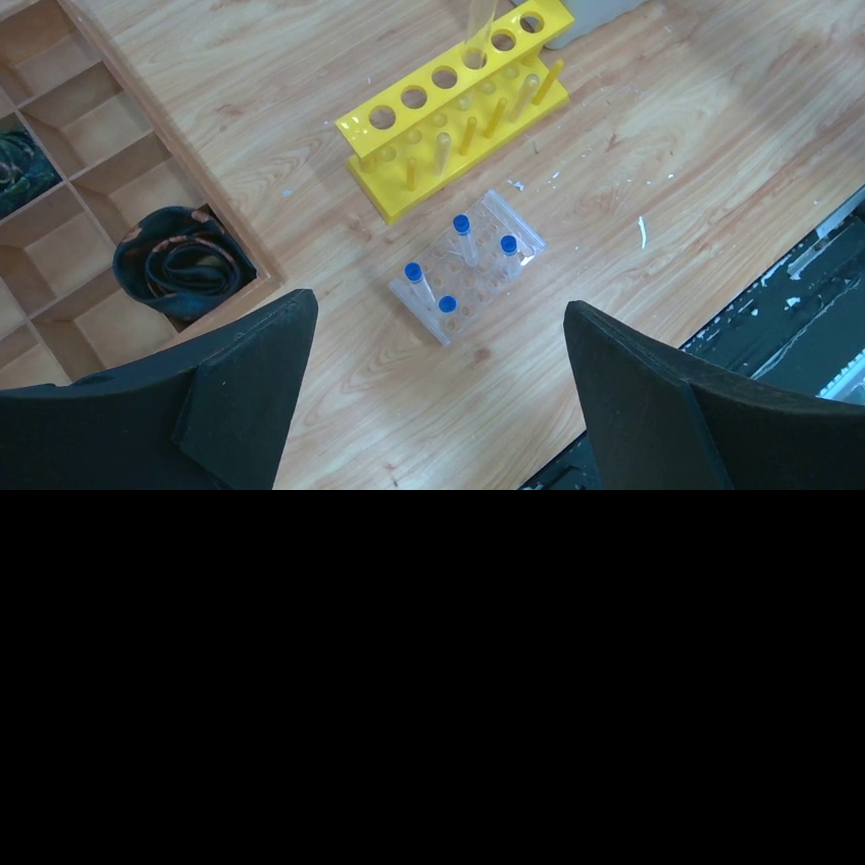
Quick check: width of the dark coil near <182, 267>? about 88 mm
